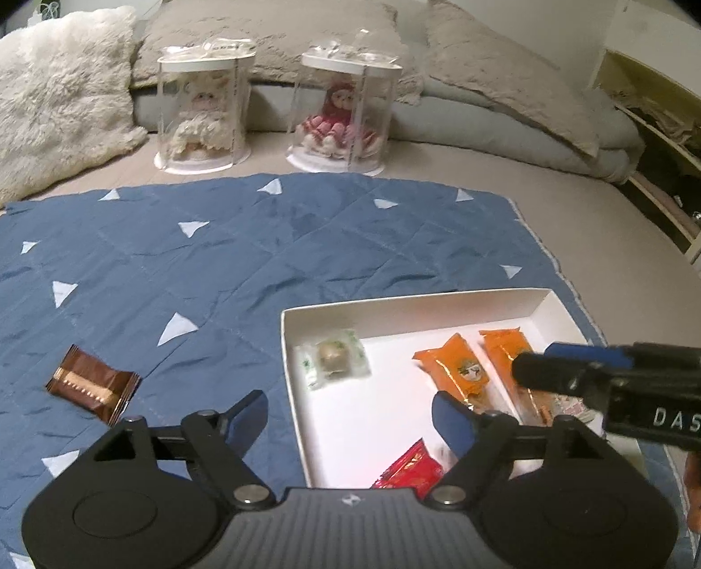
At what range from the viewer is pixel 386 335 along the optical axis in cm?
34.0

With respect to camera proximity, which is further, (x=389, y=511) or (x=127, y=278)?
(x=127, y=278)

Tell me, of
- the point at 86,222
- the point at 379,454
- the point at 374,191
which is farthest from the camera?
the point at 374,191

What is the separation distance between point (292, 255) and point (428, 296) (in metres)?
0.172

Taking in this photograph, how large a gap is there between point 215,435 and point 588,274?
2.288ft

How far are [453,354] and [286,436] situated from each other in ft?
0.557

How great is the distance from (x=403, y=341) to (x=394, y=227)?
0.195 meters

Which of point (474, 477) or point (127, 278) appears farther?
point (127, 278)

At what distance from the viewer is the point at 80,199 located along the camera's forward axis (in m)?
0.409

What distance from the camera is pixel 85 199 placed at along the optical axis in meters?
0.410

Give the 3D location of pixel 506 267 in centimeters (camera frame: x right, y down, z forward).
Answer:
(23.9, -3.1, 47.7)

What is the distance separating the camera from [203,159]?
0.569 metres

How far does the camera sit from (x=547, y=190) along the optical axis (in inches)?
32.31

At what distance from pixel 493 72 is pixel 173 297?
102.5cm

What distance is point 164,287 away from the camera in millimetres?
337

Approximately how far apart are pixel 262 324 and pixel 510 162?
0.939 m

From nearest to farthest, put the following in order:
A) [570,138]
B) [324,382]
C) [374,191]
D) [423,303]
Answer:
[324,382] → [423,303] → [374,191] → [570,138]

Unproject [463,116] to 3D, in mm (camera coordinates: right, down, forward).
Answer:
(316, -488, 834)

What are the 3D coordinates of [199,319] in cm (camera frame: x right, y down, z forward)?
(-15.5, 3.3, 32.0)

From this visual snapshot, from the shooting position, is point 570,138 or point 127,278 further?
point 570,138

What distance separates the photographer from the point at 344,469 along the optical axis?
0.239 m

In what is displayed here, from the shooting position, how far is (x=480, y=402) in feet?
0.886

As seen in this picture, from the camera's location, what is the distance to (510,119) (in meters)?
0.864
